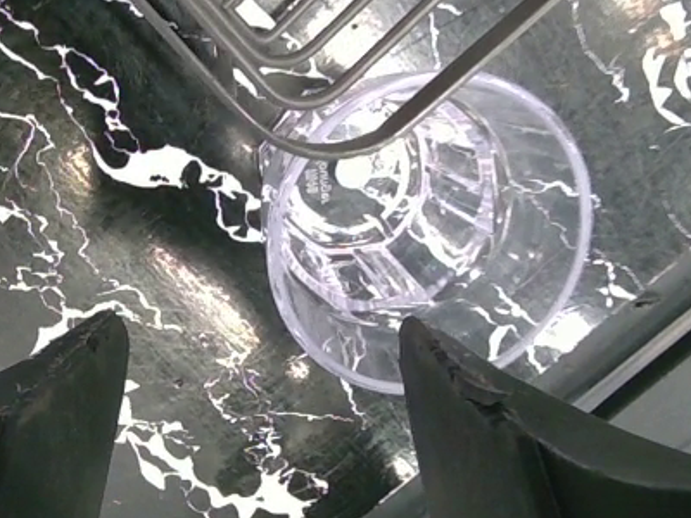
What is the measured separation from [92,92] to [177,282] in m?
0.075

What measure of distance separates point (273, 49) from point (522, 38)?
0.301ft

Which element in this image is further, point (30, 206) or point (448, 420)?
point (30, 206)

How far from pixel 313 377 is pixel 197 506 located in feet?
0.248

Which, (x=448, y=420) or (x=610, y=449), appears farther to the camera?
(x=448, y=420)

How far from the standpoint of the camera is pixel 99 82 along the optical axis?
0.716 ft

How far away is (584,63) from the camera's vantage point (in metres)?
0.261

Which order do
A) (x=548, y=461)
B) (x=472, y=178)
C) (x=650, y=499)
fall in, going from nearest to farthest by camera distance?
1. (x=650, y=499)
2. (x=548, y=461)
3. (x=472, y=178)

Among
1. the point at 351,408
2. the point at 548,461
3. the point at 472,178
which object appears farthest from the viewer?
the point at 351,408

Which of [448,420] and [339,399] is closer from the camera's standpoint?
[448,420]

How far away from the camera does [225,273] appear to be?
0.825ft

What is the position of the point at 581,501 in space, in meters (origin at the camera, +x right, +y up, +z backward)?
(0.024, -0.024, -0.071)

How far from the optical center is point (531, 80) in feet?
0.844

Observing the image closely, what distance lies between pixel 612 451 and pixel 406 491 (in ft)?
0.785

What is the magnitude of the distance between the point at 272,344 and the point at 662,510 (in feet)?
0.708

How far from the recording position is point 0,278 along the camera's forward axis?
0.230 metres

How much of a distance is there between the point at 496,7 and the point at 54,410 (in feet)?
0.691

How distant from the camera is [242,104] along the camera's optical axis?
0.764 ft

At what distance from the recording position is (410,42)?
241 mm

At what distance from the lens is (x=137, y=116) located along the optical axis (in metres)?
0.225

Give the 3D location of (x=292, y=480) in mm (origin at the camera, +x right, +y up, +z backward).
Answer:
(-23, -95, -289)

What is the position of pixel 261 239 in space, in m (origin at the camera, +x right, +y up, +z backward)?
(-0.032, 0.007, -0.250)

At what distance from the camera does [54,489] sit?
96 mm
